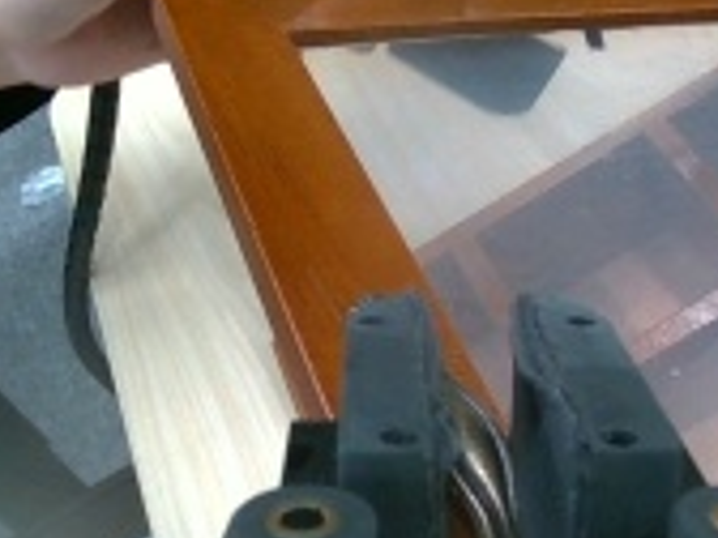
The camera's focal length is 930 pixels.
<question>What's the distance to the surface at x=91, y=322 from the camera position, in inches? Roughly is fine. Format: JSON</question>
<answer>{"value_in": 17}</answer>
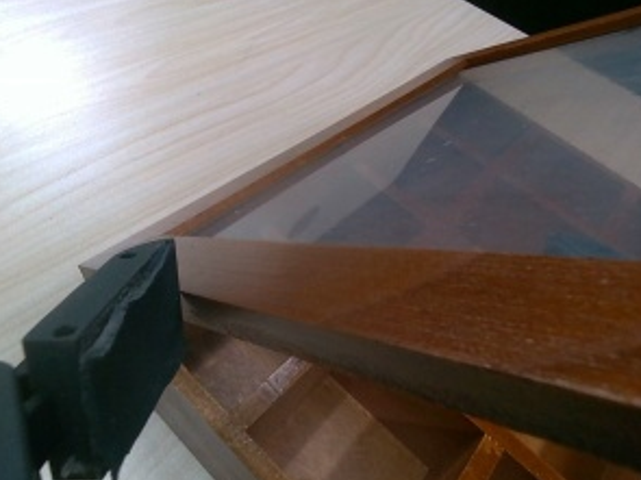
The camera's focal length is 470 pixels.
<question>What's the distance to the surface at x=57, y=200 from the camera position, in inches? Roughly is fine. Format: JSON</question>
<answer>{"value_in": 9}</answer>
